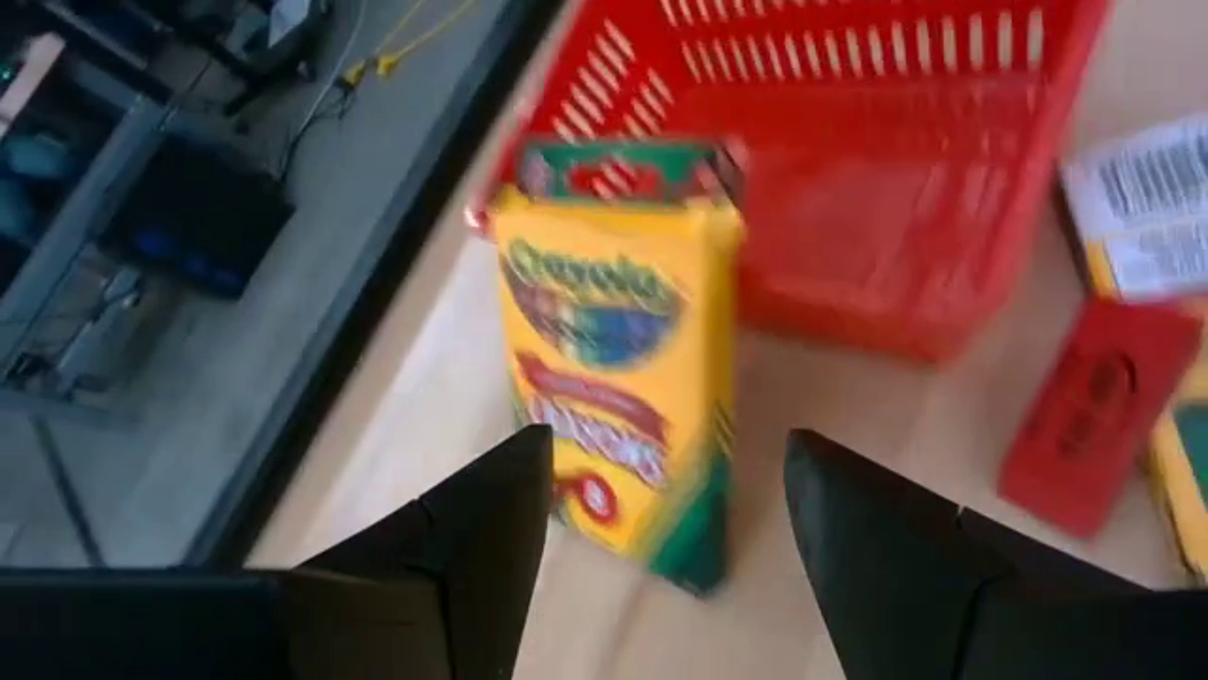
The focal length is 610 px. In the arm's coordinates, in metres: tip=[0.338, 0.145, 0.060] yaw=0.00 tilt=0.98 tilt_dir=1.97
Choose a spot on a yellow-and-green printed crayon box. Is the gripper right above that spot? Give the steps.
Yellow-and-green printed crayon box: at (623, 369)
Going straight down, the gripper lands at: (786, 534)
Gap right in the image: about -0.021 m
Gap up in the image: about 0.032 m
Image right, in the arm's axes = (cos(yaw), sin(yaw)) = (cos(0.00), sin(0.00)) = (1.000, 0.000)
Image up, in the arm's axes = (-sin(yaw), cos(yaw)) = (0.000, 1.000)
Move = gap right * image right + gap up * image up = -0.021 * (1.000, 0.000) + 0.032 * (0.000, 1.000) = (-0.021, 0.032) m
New position = tip + move = (0.338, 0.145) + (-0.021, 0.032) = (0.317, 0.177) m
Distance to move = sqrt((-0.021)^2 + 0.032^2) = 0.038 m
Lined up (within 0.02 m)? 0.038 >= 0.02, so no
